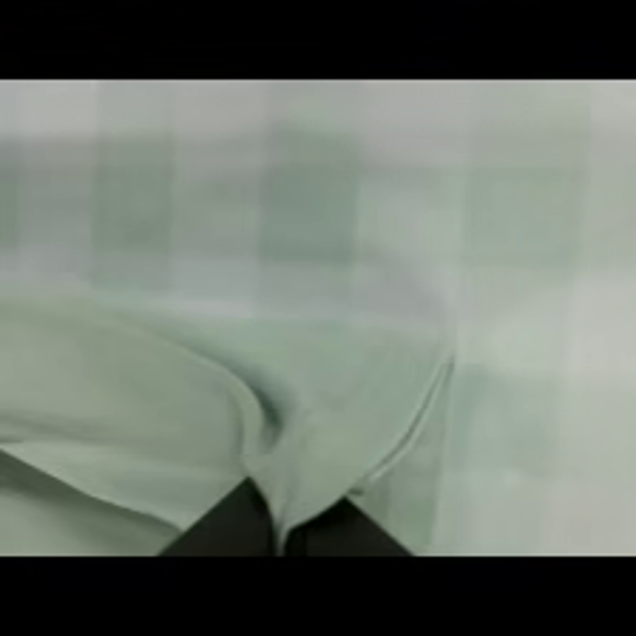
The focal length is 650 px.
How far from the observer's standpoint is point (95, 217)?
290 millimetres

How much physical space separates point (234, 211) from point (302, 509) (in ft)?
0.484

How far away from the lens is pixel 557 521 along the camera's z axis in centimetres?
23.9

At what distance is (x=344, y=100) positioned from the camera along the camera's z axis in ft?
0.827

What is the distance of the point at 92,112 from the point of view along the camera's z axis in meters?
0.287

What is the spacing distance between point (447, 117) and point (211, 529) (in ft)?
0.583

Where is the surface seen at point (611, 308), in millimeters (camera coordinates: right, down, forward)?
(118, -16, 229)

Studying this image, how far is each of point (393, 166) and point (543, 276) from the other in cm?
6.9

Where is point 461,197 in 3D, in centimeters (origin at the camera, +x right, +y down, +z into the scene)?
(6.9, -5.8, 24.2)

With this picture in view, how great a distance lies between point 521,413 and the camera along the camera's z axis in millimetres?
241

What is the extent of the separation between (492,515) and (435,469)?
27 millimetres

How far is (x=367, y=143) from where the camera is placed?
25.1 centimetres

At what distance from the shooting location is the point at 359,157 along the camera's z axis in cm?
25.2

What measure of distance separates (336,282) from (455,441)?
0.077 m

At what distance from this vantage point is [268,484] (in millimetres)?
177

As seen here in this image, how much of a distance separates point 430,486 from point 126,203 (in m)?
0.175

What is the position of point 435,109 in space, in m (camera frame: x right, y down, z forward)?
(0.059, -0.091, 0.242)

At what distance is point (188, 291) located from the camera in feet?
0.911
